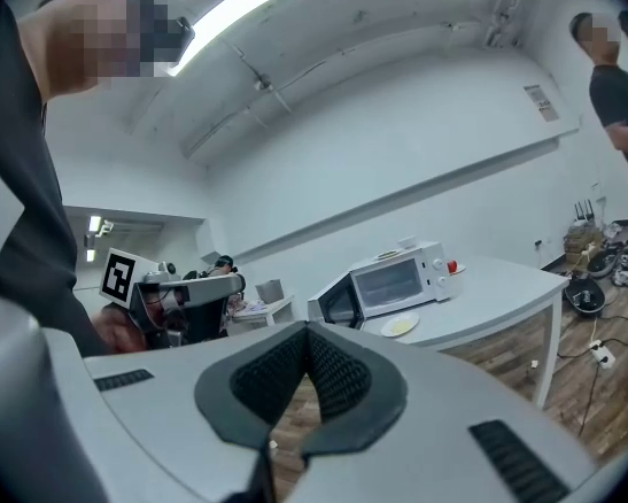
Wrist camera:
(1) What's the spatial distance between the point at (207, 124) and the point at (372, 141) in meters?
Solution: Approximately 2.25 metres.
(2) What distance is the point at (372, 141) from the camera at in meters?
Solution: Approximately 1.64 metres.
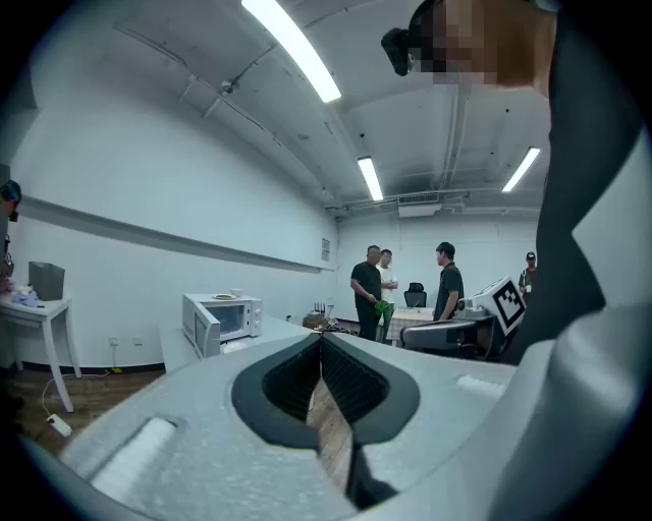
(3) What's the spatial distance between the point at (212, 270) and the point at (361, 130) in meters?
Solution: Approximately 2.95 metres.
(4) What distance is the point at (303, 154) from the camera at in meters?
Solution: Approximately 2.37 metres.
